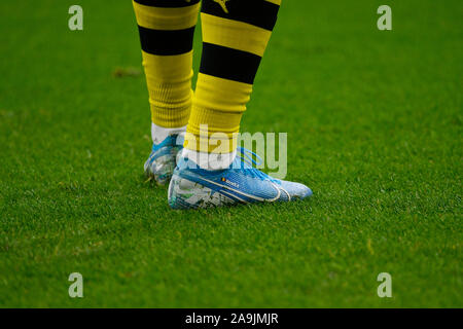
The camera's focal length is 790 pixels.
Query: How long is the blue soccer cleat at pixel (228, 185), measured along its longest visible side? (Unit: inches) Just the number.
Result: 10.8
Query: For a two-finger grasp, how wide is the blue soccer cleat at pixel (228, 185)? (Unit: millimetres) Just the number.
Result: 109
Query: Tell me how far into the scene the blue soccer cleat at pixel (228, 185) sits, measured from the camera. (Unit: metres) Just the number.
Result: 1.533
